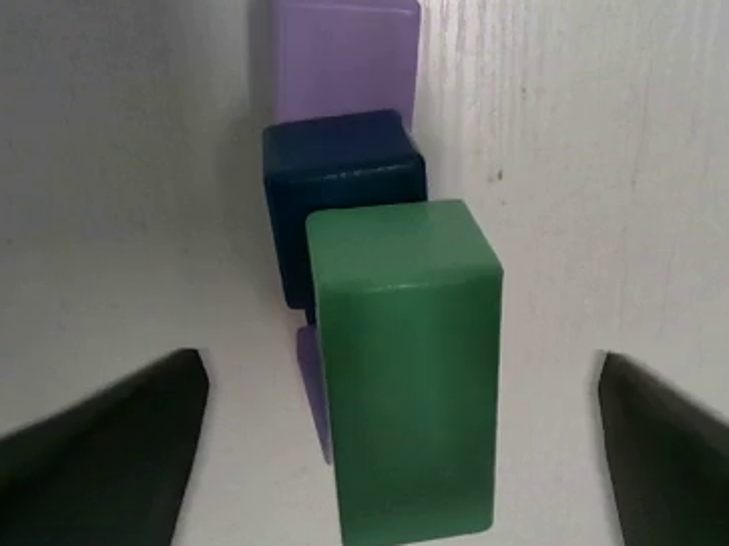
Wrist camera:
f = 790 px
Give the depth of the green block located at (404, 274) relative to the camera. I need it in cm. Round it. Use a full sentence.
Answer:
Measured from the camera, the green block located at (404, 274) is 13 cm away.
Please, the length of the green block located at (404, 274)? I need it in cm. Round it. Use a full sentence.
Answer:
The longest measurement of the green block located at (404, 274) is around 6 cm.
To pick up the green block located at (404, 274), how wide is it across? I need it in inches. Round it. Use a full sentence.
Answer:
The green block located at (404, 274) has a width of 1 in.
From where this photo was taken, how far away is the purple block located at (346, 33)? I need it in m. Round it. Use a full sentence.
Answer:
Seen from the camera, the purple block located at (346, 33) lies at a depth of 0.16 m.
